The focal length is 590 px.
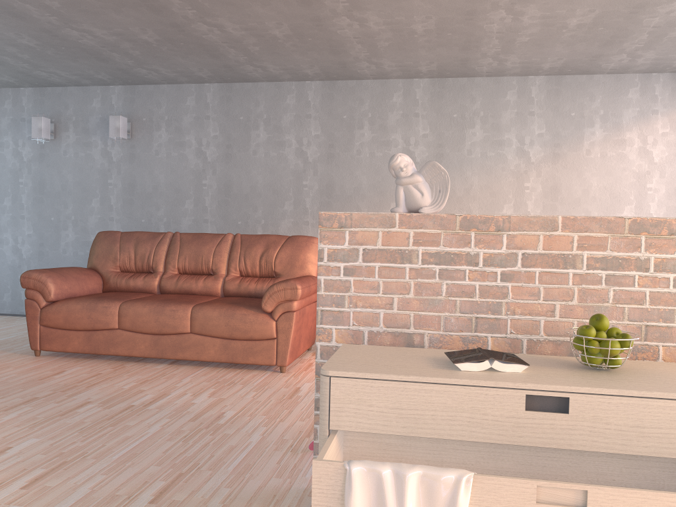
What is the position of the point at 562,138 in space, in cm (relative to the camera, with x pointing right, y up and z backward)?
(205, 105, -534)

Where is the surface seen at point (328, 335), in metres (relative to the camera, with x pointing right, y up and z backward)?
(-0.03, -0.28, -2.04)

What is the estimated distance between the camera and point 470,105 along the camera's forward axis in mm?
5476

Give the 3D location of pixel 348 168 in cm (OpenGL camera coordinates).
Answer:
(10, 83, -570)

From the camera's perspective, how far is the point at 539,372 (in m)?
1.61

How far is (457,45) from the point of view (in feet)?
15.0

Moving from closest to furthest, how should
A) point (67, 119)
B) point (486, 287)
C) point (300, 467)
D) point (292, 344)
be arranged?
point (486, 287) < point (300, 467) < point (292, 344) < point (67, 119)

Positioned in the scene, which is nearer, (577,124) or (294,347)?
(294,347)

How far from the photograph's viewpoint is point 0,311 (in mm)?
6422

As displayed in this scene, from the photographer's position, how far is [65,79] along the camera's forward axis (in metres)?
5.90

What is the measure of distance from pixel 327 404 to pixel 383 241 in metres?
0.64

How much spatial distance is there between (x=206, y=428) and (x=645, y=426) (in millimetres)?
2085

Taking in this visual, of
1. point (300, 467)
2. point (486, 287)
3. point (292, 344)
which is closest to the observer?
point (486, 287)

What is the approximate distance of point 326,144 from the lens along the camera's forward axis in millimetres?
5729

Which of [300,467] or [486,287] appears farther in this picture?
[300,467]

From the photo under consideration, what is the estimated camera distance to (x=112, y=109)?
20.1 ft

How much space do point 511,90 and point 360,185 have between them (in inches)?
64.5

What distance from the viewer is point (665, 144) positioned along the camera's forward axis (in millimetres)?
5189

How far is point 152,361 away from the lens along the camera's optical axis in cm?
435

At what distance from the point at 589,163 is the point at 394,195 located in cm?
179

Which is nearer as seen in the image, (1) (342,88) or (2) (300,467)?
(2) (300,467)

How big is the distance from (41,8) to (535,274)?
3804mm

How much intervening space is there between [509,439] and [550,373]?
0.77 ft
